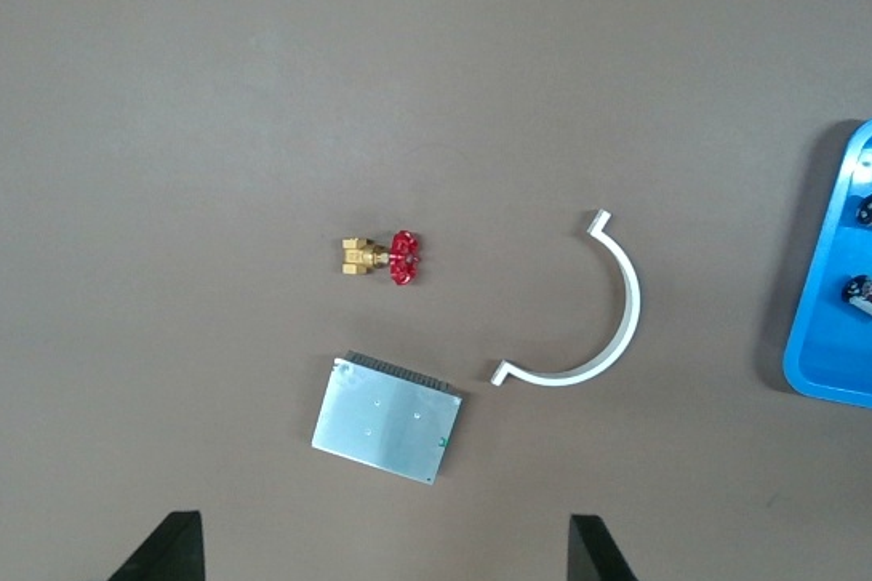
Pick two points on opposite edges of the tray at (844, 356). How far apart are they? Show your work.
Actual size ≈ 25.4 cm
Opposite edges: (857, 130), (857, 404)
Size in the image = 404 - 130 = 274 px
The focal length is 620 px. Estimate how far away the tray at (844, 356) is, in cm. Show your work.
Distance from the camera = focal length * actual size / size in the image = 620 * 25.4 / 274 = 57.5 cm
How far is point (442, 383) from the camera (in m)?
0.64
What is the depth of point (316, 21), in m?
0.59
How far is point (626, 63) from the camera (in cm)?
57.3
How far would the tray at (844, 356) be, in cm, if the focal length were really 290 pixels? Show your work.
Distance from the camera = focal length * actual size / size in the image = 290 * 25.4 / 274 = 26.9 cm
